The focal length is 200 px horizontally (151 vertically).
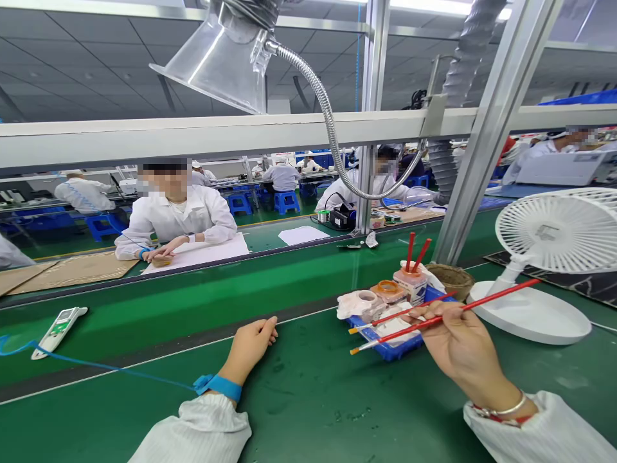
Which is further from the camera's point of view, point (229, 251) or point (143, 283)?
point (229, 251)

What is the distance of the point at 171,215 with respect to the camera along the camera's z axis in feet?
2.950

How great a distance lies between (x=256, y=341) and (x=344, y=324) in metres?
0.186

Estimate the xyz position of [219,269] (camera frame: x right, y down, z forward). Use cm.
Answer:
(-31.9, 18.0, 68.6)

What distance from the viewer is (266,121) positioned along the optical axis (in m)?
0.262

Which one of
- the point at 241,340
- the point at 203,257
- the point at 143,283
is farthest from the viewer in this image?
the point at 203,257

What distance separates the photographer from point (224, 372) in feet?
0.948

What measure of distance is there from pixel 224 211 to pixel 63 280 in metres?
0.667

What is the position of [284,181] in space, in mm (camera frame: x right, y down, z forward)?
(-473, -1268, 3819)

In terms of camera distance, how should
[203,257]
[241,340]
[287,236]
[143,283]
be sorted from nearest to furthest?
[241,340] < [143,283] < [203,257] < [287,236]

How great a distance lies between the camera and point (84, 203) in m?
2.972

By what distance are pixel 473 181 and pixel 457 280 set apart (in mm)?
309

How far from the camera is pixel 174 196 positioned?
87.2cm

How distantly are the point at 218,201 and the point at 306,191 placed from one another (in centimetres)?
521.7

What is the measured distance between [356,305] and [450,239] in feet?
1.135

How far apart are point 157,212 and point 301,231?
690 mm

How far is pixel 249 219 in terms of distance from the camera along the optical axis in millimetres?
4733

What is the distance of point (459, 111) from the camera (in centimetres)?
38.7

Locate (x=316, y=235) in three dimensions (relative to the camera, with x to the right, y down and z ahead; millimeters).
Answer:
(35, 22, 920)

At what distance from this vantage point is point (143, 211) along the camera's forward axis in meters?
0.849

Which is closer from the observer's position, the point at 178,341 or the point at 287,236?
the point at 178,341

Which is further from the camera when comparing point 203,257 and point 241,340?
point 203,257

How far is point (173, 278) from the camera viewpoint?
2.065 ft
